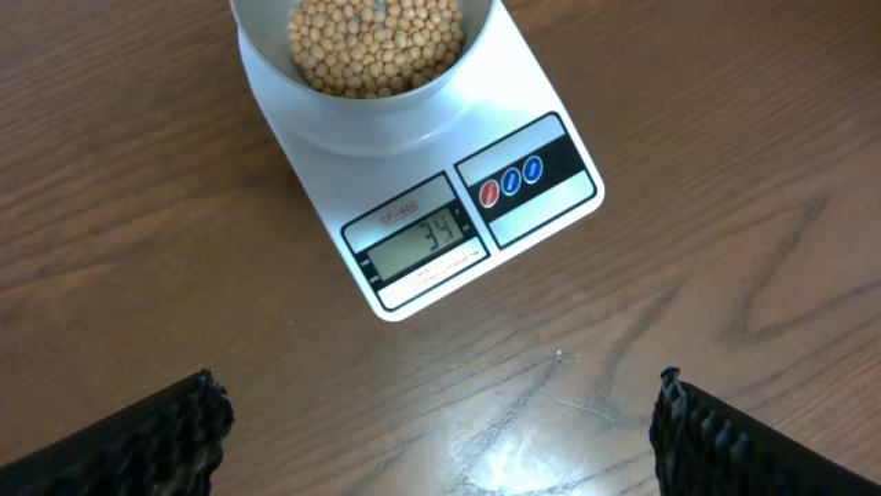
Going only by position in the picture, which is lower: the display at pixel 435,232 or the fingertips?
The fingertips are lower in the picture.

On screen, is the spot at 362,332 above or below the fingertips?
The spot at 362,332 appears above the fingertips in the picture.

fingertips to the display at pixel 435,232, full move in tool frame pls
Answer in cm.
Go 0.5 centimetres to the left, 3.0 centimetres down and 15.9 centimetres forward.

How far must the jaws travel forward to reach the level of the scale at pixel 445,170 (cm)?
Estimated 17.4 centimetres.

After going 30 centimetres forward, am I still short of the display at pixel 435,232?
no

